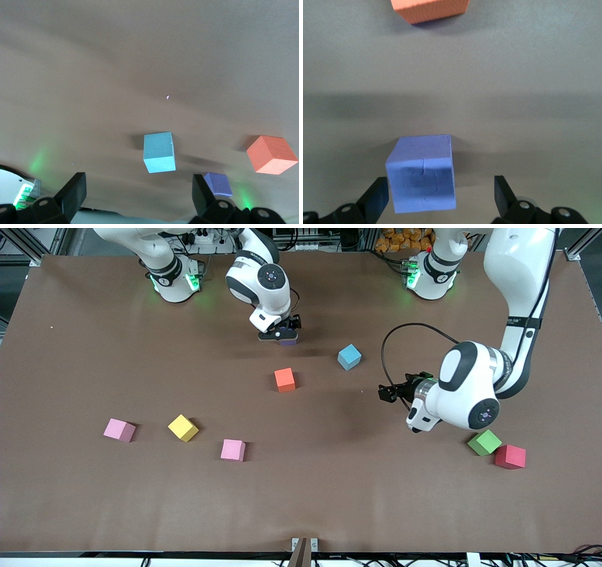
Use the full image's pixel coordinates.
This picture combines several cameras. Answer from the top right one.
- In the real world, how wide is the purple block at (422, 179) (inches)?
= 2.4
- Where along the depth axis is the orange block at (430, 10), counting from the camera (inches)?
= 5.9
